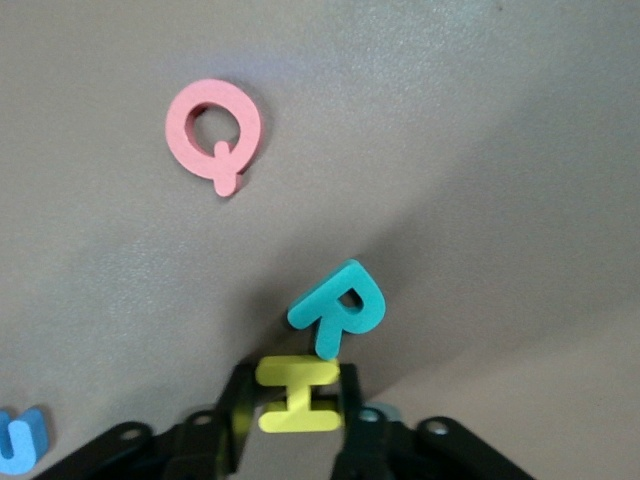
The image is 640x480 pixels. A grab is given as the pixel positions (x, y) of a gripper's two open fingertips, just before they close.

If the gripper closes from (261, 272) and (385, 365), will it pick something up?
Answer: Yes

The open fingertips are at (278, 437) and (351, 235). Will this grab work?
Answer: Yes

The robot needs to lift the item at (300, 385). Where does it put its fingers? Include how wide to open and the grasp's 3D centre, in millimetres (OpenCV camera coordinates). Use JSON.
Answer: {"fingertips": [[255, 423], [390, 262]], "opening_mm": 87, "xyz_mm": [-1, 41, 152]}

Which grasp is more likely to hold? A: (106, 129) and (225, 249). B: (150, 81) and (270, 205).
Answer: B

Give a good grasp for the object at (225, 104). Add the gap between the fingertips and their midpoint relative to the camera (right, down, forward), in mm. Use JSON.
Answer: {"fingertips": [[199, 218], [240, 53]], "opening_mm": 59, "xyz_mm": [-36, -36, 137]}

